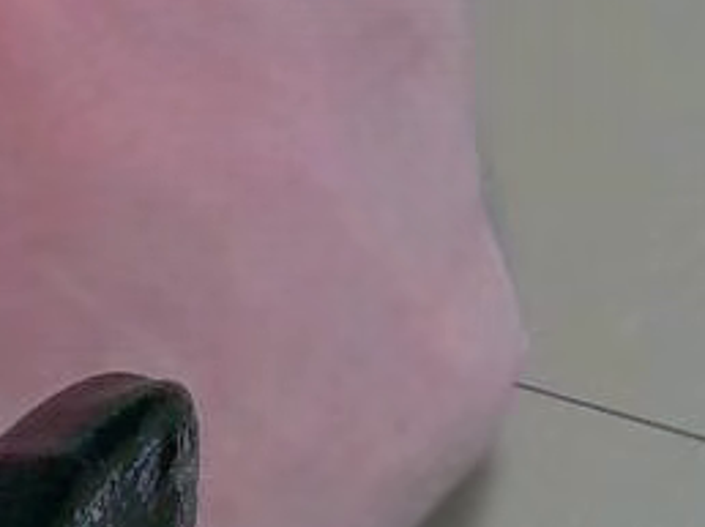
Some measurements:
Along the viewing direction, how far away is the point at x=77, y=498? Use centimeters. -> 7.7
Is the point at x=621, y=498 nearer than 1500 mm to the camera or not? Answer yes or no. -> Yes
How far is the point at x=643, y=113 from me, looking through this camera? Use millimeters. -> 905
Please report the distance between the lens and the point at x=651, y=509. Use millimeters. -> 740
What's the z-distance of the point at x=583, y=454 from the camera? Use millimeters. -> 764
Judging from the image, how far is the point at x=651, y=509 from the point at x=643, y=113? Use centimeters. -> 34.0
